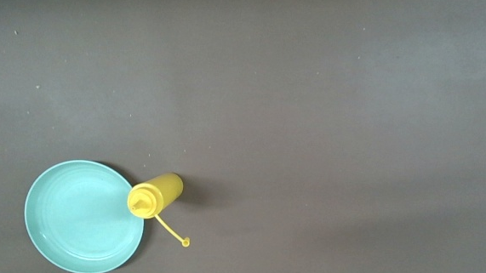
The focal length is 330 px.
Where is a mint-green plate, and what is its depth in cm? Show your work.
Location: (81, 224)
Opposite edges: (62, 162), (102, 272)
Size in pixels = sqrt((102 - 62)**2 + (272 - 162)**2) = 117 px
Actual size ~ 19.9 cm
Depth = focal length * actual size / size in pixels = 330 * 19.9 / 117 = 56.1 cm
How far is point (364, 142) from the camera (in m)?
0.566
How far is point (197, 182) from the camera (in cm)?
56.9
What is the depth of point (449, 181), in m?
0.581
